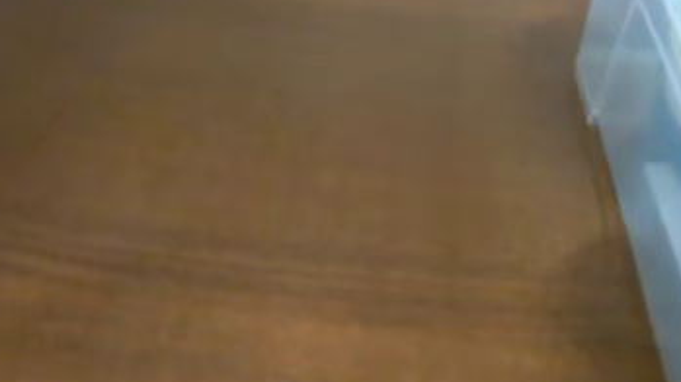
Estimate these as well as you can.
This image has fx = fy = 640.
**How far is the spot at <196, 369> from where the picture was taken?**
I'd say 29.1 centimetres.

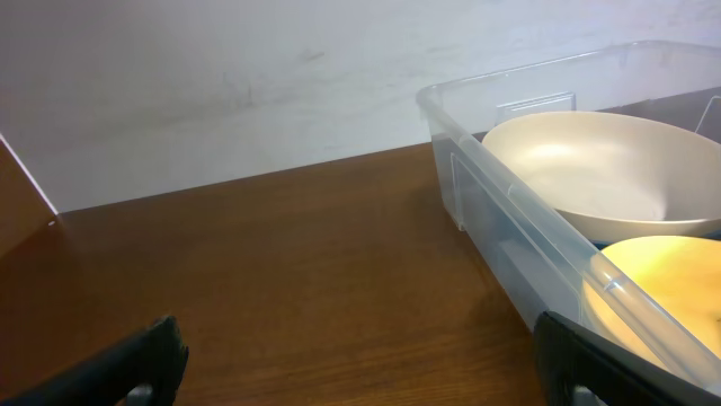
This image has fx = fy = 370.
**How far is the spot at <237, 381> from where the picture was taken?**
I'd say 28.8 centimetres.

